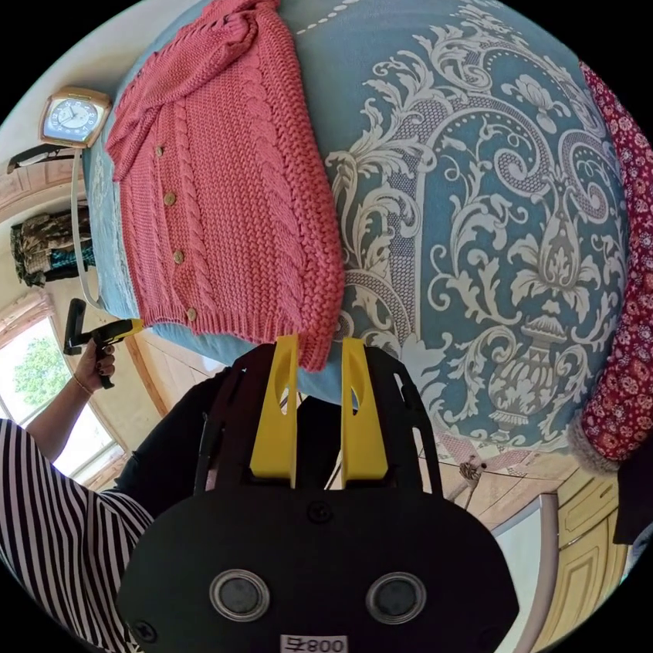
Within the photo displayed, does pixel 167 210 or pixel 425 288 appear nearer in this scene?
pixel 425 288

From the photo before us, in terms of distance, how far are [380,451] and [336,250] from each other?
0.13m

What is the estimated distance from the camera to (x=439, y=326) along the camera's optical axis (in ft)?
0.49

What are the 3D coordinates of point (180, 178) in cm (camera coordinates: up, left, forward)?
(19.3, 18.2, 20.1)

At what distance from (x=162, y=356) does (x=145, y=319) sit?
2038 millimetres

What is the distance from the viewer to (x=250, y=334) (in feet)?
0.72

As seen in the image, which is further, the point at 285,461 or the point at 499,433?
the point at 499,433

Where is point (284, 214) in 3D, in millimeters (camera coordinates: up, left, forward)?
(91, 33, 162)

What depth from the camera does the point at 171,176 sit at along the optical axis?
206 mm

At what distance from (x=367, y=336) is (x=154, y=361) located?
2870mm

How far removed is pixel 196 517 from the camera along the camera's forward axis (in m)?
0.04

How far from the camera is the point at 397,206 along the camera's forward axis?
0.451ft

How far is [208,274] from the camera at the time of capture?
22.7 cm

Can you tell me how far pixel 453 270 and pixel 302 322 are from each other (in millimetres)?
125

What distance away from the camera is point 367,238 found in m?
0.15

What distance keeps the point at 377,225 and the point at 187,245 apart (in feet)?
0.75

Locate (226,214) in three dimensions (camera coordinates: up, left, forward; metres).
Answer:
(0.114, 0.099, 0.189)

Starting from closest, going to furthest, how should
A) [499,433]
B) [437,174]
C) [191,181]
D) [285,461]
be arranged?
1. [285,461]
2. [437,174]
3. [499,433]
4. [191,181]

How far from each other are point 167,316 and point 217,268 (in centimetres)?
19.5

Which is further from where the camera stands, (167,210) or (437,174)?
(167,210)

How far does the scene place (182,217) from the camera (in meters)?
0.22

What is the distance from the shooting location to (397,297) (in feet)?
0.52

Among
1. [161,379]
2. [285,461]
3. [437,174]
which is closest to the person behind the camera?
[285,461]
